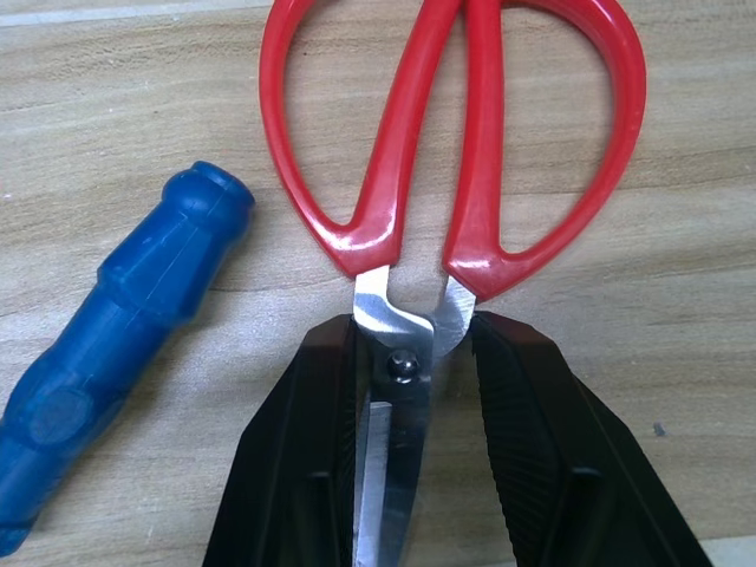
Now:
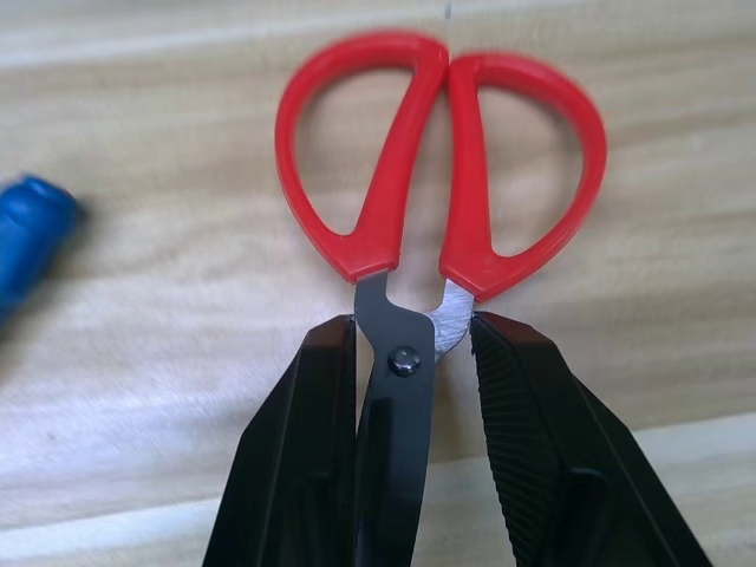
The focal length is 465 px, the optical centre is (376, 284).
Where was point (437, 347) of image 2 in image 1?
on the gripper
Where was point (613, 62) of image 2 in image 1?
out of view
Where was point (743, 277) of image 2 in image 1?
out of view
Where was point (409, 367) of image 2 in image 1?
moved
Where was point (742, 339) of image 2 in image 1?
out of view
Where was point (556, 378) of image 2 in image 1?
on the gripper
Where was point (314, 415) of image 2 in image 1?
on the gripper
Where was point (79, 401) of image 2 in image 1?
hidden
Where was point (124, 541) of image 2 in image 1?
out of view
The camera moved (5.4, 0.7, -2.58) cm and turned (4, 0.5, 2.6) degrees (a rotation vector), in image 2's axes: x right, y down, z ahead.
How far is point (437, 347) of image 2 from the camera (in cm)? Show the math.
Match in image 1: it moves with the camera, so can't triangulate
Depth by eye ≈ 9.9 cm
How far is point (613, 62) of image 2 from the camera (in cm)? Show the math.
Match in image 1: out of view, so can't triangulate
Depth by eye ≈ 13.8 cm
